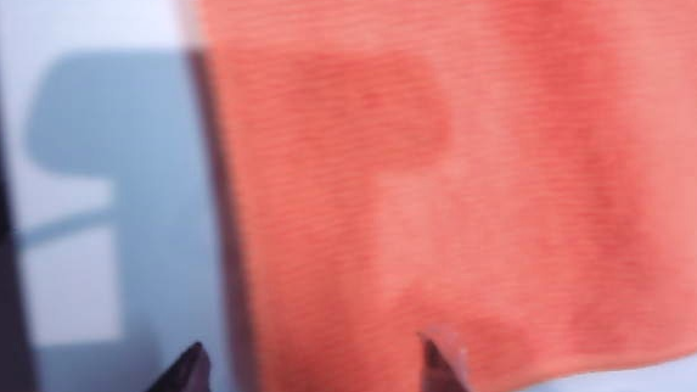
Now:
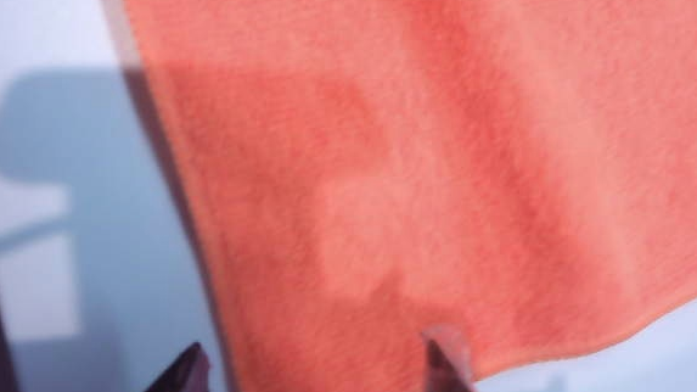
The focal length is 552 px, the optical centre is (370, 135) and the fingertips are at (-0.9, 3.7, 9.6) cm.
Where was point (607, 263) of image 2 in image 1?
[688, 267]
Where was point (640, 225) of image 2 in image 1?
out of view
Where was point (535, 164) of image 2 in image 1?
[619, 148]
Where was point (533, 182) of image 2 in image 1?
[613, 168]
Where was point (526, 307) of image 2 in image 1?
[586, 310]
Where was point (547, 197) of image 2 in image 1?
[628, 187]
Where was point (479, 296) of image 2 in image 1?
[534, 296]
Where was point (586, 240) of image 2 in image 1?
[666, 239]
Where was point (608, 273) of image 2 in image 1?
[688, 278]
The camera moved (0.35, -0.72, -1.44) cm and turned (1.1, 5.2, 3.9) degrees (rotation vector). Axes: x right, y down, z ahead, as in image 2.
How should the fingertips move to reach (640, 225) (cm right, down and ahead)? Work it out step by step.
In image 1: out of view, so can't triangulate
Depth ≈ 15.8 cm
Right of the camera = (x − centre x) × depth ÷ focal length = (640 − 370) × 15.8 ÷ 552 = 7.7 cm
Down from the camera = (y − centre y) × depth ÷ focal length = (225 − 135) × 15.8 ÷ 552 = 2.6 cm
Offset = (right, down, depth) − fingertips = (7.7, 2.6, 15.8) − (-0.9, 3.7, 9.6) = (8.6, -1.1, 6.2) cm
Between the fingers? no
